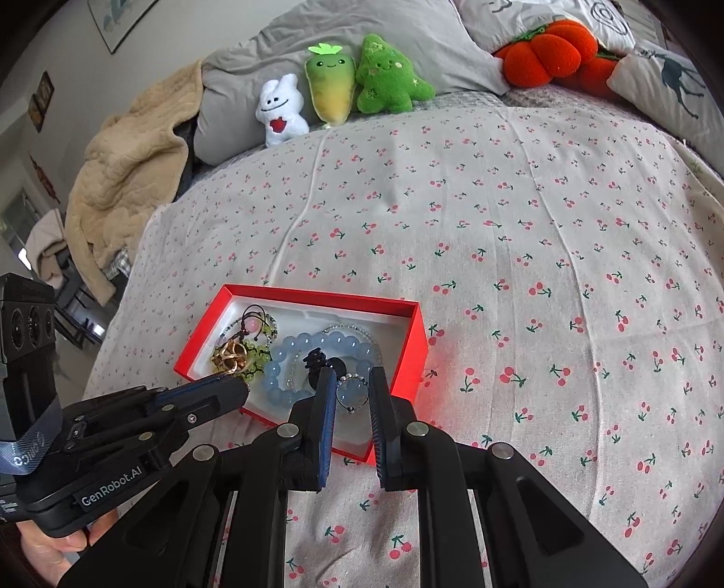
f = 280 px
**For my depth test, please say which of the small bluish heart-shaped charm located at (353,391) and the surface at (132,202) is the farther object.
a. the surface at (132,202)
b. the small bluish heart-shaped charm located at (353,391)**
a.

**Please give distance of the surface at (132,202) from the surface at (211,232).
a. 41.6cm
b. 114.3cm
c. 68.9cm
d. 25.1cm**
c.

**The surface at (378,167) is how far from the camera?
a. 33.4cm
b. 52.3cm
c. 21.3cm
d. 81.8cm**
a.

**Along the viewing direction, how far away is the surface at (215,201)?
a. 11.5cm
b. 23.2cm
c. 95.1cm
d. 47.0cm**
d.

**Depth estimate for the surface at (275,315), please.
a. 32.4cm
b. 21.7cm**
b.

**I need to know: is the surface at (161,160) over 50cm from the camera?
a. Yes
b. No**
a.

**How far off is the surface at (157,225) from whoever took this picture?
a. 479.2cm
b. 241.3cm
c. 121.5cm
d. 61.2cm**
d.

